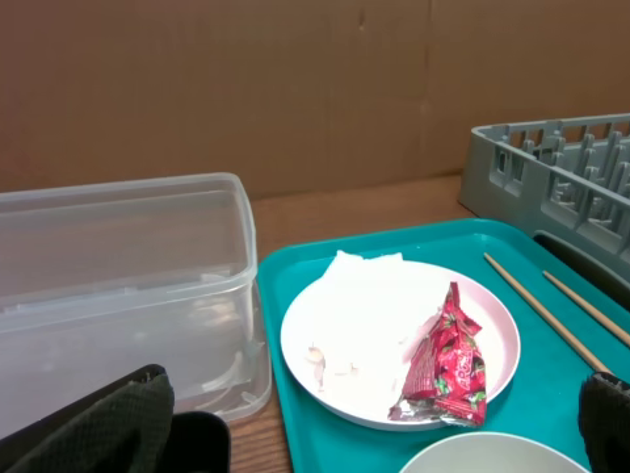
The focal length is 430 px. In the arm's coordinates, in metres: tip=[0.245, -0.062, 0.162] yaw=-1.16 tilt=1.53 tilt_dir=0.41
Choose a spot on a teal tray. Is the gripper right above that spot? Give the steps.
Teal tray: pixel (532, 411)
Where the gripper would land: below the picture
Error right in the picture ≈ 0.112 m
Error up in the picture ≈ 0.134 m
Picture right, in the arm's axes = (cos(yaw), sin(yaw)) = (cos(-1.16), sin(-1.16)) = (0.399, -0.917)
Picture up, in the arm's axes = (-sin(yaw), cos(yaw)) = (0.917, 0.399)
Move = error right × picture right + error up × picture up = 0.112 × (0.399, -0.917) + 0.134 × (0.917, 0.399) = (0.168, -0.049) m
Target = tip + move = (0.245, -0.062) + (0.168, -0.049) = (0.413, -0.111) m
Distance to move = √(0.168² + (-0.049)²) = 0.175 m
Lined up (within 0.02 m)? 0.175 ≥ 0.02, so no
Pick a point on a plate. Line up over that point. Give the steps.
Plate: pixel (498, 339)
Where the gripper would land: below the picture
Error right in the picture ≈ 0.101 m
Error up in the picture ≈ 0.196 m
Picture right, in the arm's axes = (cos(yaw), sin(yaw)) = (cos(-1.16), sin(-1.16)) = (0.399, -0.917)
Picture up, in the arm's axes = (-sin(yaw), cos(yaw)) = (0.917, 0.399)
Move = error right × picture right + error up × picture up = 0.101 × (0.399, -0.917) + 0.196 × (0.917, 0.399) = (0.220, -0.014) m
Target = tip + move = (0.245, -0.062) + (0.220, -0.014) = (0.465, -0.076) m
Distance to move = √(0.220² + (-0.014)²) = 0.220 m
Lined up before moving (within 0.02 m)? 0.220 ≥ 0.02, so no
